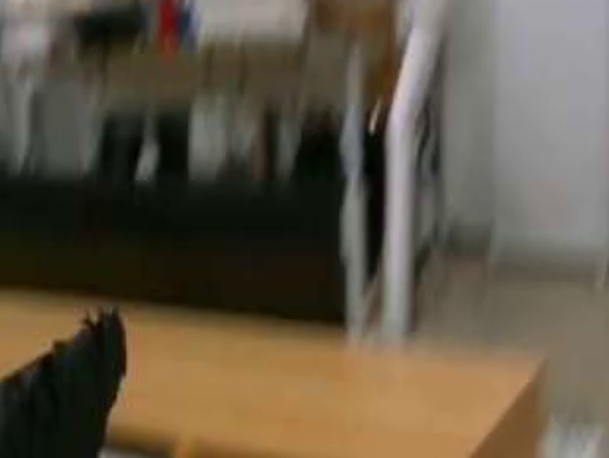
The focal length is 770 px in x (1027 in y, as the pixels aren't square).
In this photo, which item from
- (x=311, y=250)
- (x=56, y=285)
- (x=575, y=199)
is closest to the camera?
(x=311, y=250)

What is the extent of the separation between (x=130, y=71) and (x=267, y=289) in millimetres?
1327

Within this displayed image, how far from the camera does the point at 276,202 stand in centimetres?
110.5

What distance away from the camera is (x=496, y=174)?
3.496 meters

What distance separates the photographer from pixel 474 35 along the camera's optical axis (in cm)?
380.4

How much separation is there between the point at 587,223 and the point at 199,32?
189.3cm

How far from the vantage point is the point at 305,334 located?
1087 millimetres

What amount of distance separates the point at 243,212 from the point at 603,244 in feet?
8.384

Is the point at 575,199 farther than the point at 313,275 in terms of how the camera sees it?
Yes

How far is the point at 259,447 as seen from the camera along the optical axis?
2.374 ft

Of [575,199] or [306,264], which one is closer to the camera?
[306,264]

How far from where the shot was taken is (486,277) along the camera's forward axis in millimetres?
3312

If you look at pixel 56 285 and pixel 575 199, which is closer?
pixel 56 285

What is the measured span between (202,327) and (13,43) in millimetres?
1820

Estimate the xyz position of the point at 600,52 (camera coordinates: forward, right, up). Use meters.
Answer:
(3.235, 1.262, 0.564)

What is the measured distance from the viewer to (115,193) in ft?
4.126

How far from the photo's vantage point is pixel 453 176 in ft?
12.799

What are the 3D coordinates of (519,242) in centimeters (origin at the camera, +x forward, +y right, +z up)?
(346.4, 99.1, -4.2)

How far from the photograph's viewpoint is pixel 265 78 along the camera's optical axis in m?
2.131

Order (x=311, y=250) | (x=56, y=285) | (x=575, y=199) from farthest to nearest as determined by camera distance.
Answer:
(x=575, y=199) → (x=56, y=285) → (x=311, y=250)

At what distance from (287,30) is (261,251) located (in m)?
1.105

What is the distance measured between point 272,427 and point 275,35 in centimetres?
145.6

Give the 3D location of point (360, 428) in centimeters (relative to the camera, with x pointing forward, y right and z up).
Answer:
(74.4, 5.6, -14.7)
